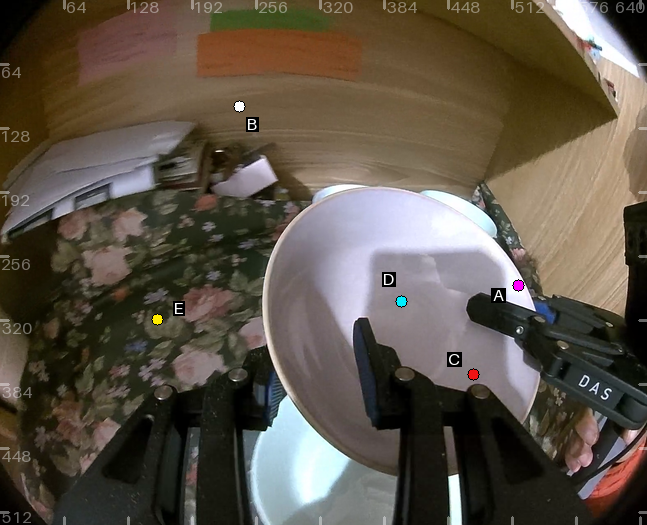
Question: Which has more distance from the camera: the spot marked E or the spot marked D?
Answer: Out of the spot marked D and the spot marked E, the one further from the camera is the spot marked E.

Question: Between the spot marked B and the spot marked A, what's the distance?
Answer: From the spot marked B to the spot marked A it is 34.1 centimetres.

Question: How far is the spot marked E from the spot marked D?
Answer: Measured point to point, the spot marked E and the spot marked D are 23.1 centimetres apart.

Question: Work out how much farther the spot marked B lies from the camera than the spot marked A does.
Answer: From the camera, the spot marked B is more distant than the spot marked A by 13.6 centimetres.

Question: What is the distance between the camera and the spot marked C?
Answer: Along the camera's viewing axis, the spot marked C is 12.2 centimetres out.

